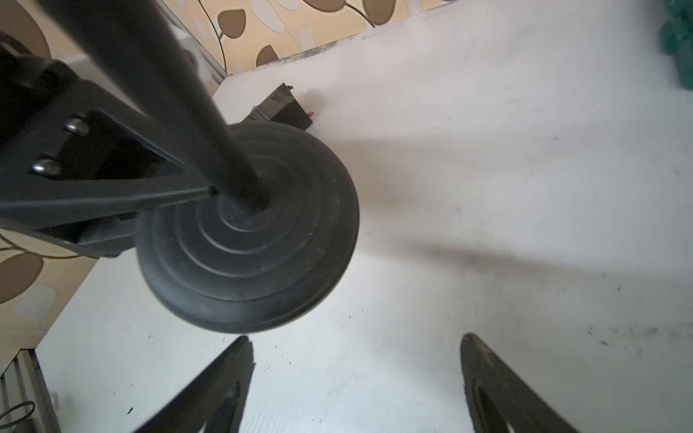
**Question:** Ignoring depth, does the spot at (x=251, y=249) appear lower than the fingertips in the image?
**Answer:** no

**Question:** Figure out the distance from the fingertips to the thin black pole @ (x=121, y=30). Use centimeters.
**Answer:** ~10.5 cm

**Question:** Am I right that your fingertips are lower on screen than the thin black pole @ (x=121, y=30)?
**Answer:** yes

